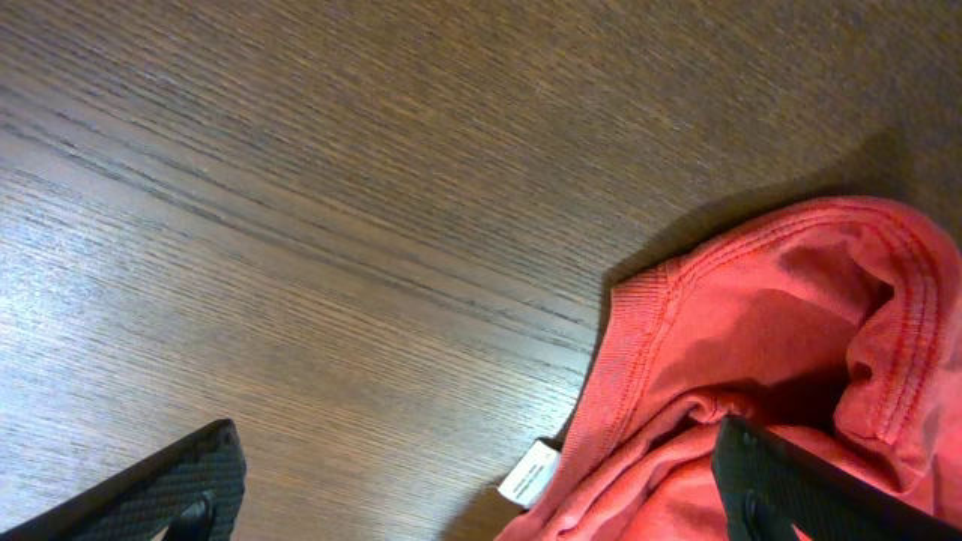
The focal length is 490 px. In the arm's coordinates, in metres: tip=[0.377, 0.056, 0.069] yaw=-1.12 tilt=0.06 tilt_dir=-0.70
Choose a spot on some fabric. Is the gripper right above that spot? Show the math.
Fabric: pixel (786, 329)
Spot straight below the gripper: (467, 272)
Gap right in the image: about 0.120 m
Gap up in the image: about -0.025 m
Image right, in the arm's axes = (cos(yaw), sin(yaw)) = (cos(-1.12), sin(-1.12)) = (0.436, -0.900)
Image up, in the arm's axes = (-sin(yaw), cos(yaw)) = (0.900, 0.436)
Move = gap right * image right + gap up * image up = 0.120 * (0.436, -0.900) + (-0.025) * (0.900, 0.436) = (0.030, -0.119) m
Goal = tip + move = (0.377, 0.056) + (0.030, -0.119) = (0.407, -0.063) m
Distance to move = sqrt(0.030^2 + (-0.119)^2) = 0.123 m
Lined up (within 0.02 m)? 0.123 >= 0.02, so no
